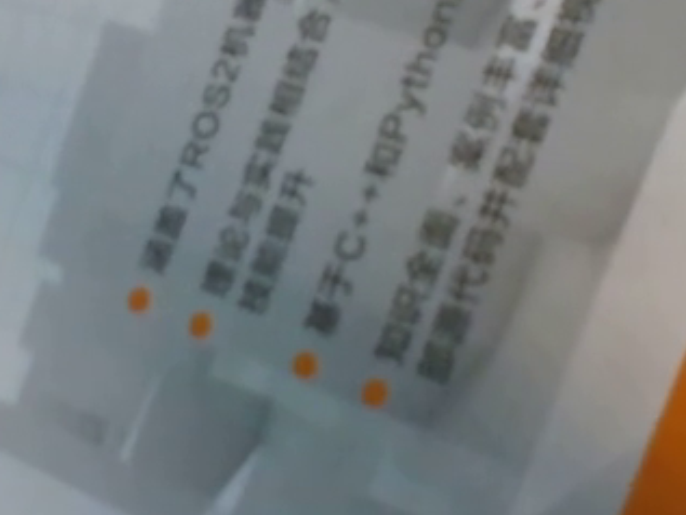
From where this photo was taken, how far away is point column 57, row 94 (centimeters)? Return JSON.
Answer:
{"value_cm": 15.1}
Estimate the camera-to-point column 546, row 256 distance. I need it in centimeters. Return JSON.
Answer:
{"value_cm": 13.0}
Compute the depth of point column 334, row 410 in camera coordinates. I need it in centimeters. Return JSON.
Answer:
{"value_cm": 13.4}
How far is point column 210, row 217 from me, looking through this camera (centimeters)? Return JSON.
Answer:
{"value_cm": 14.2}
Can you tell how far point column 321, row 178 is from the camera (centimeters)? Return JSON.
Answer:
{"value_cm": 13.9}
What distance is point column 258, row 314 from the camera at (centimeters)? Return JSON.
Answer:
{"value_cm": 13.8}
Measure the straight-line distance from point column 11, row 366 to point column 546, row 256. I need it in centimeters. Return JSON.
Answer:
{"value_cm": 6.1}
